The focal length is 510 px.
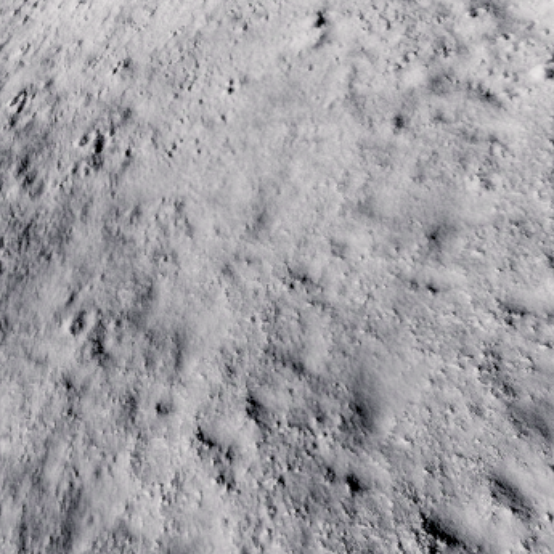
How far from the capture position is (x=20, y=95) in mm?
23509

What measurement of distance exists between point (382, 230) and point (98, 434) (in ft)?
24.4

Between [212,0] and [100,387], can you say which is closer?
[100,387]

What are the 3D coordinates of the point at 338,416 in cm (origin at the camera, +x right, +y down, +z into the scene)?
(101, 246, 895)

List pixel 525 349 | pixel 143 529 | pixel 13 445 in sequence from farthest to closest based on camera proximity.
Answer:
pixel 13 445 → pixel 525 349 → pixel 143 529

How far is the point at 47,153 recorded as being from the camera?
18909 millimetres

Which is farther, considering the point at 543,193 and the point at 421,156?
the point at 421,156

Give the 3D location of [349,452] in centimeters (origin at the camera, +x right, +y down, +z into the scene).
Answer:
(115, 291, 845)

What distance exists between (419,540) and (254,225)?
8006mm

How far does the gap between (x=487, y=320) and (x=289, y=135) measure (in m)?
7.79

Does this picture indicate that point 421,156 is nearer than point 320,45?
Yes

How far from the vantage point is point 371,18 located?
17236mm

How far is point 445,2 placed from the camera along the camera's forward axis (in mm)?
16350

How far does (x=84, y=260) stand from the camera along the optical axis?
14.1 metres

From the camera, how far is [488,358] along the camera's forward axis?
903 cm

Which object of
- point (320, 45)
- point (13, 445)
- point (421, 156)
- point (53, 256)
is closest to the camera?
point (13, 445)

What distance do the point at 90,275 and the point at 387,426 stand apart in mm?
8892

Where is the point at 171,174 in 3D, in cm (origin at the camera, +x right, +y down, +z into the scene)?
(-326, -300, 1548)

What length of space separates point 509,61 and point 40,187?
14.3 m

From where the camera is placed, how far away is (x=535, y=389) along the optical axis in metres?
8.44

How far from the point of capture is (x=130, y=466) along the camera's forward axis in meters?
9.27

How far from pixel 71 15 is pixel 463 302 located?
2758cm

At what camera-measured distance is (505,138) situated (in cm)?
1236
